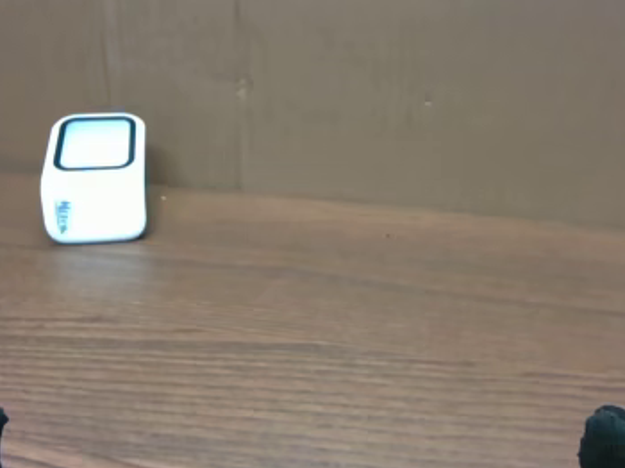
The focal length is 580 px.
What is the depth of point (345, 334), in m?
0.422
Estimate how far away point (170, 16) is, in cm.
58.8
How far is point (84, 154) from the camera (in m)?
0.538
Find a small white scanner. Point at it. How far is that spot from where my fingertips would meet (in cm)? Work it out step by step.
Where the fingertips would meet: pixel (304, 433), depth ≈ 9.5 cm
Small white scanner: pixel (93, 208), depth ≈ 51.4 cm
Ahead = object depth - fingertip depth = 51.4 - 9.5 = 41.9 cm
Right of the fingertips ≈ -18.8 cm
Down from the fingertips ≈ -4.6 cm
Distance = √(ahead² + right² + down²) = √(41.9² + (-18.8)² + (-4.6)²) = 46.2 cm
